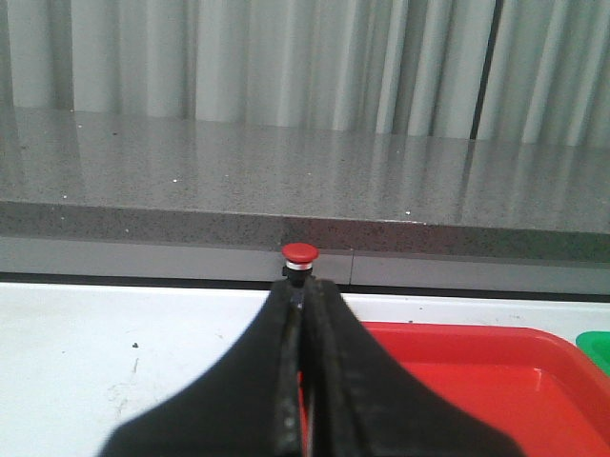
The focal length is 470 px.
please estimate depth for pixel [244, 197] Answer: 0.572 meters or so.
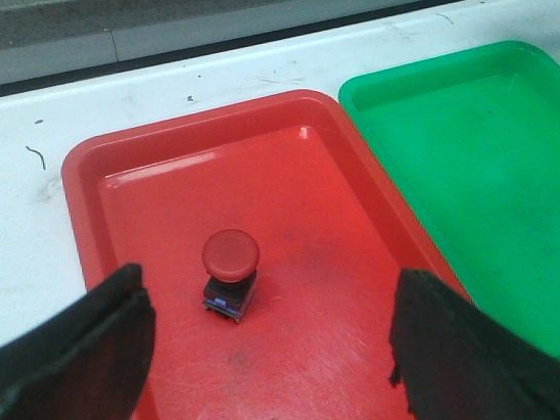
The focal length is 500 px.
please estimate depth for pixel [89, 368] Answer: 0.081 meters or so.
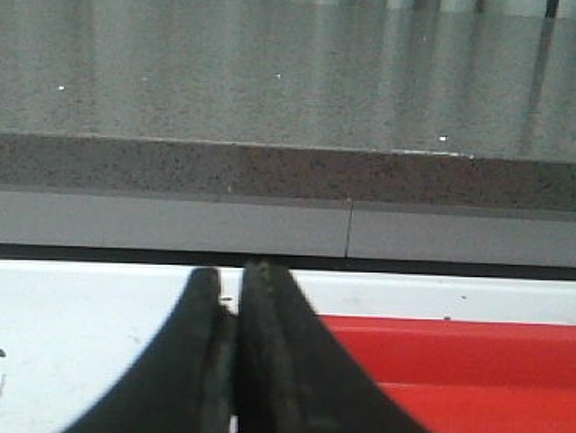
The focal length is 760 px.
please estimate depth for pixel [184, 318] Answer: 0.104 meters or so.
